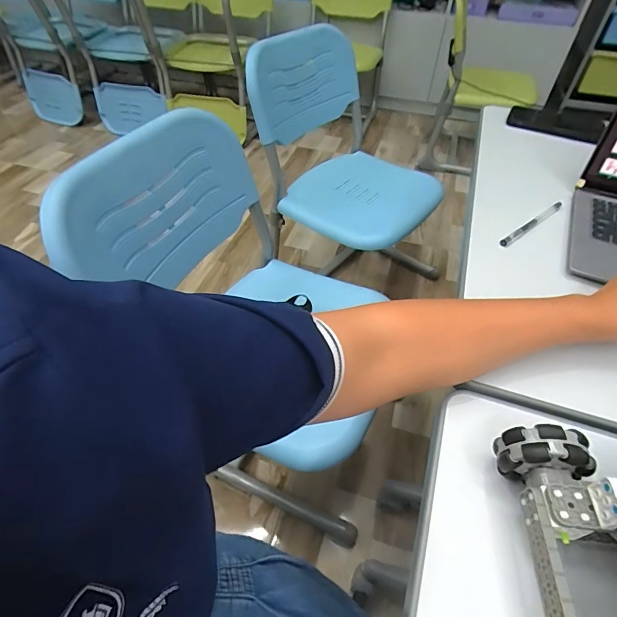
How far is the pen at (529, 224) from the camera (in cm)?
51.7
